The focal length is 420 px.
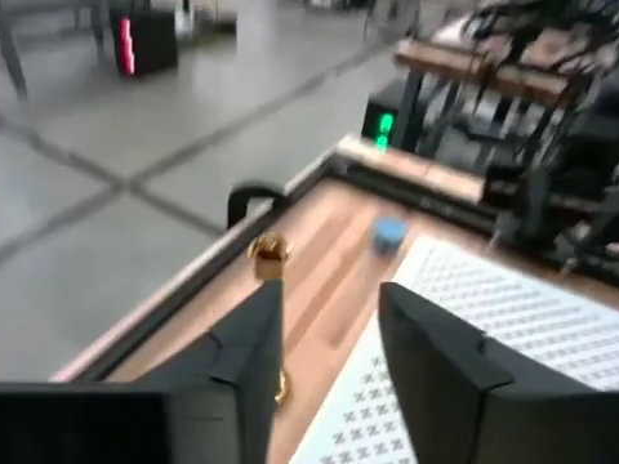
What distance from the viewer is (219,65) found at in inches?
150.72

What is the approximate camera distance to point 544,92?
4.638 feet

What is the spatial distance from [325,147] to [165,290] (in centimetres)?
234.5

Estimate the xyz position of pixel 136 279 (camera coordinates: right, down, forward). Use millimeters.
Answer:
(-700, 190, 1662)

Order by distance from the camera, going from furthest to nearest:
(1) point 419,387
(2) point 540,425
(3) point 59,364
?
(3) point 59,364, (1) point 419,387, (2) point 540,425

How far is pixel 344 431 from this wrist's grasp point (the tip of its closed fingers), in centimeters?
17.8

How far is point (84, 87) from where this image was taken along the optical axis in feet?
10.317

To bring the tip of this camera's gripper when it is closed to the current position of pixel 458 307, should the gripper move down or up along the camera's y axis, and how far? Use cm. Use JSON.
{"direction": "down", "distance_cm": 4.2}

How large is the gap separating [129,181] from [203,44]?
2607 mm

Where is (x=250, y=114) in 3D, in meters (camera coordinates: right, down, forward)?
(-0.432, -0.864, 3.058)

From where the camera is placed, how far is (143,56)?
3.335 m

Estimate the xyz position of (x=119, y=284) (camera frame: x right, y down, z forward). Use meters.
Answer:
(-0.757, 0.208, 1.634)

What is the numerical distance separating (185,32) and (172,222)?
2.960 meters

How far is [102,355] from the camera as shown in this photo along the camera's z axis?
427 millimetres

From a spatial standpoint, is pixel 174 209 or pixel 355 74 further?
pixel 355 74

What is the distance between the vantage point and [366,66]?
13.723ft

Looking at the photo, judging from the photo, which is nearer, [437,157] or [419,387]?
[419,387]

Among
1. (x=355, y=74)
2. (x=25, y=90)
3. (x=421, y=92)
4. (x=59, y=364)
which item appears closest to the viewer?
(x=59, y=364)

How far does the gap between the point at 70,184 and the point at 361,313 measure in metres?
2.116

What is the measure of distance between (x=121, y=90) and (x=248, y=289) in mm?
3190

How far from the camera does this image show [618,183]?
1.451 feet

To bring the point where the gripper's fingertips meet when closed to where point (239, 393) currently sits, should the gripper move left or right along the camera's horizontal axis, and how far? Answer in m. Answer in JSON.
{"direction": "left", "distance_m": 0.017}

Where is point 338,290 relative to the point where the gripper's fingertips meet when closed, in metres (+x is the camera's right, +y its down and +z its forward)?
(0.031, 0.059, 0.453)

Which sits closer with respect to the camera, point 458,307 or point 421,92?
point 458,307

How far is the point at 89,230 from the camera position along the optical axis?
187.5 centimetres

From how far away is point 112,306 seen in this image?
1.540m

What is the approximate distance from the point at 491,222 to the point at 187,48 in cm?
412.9
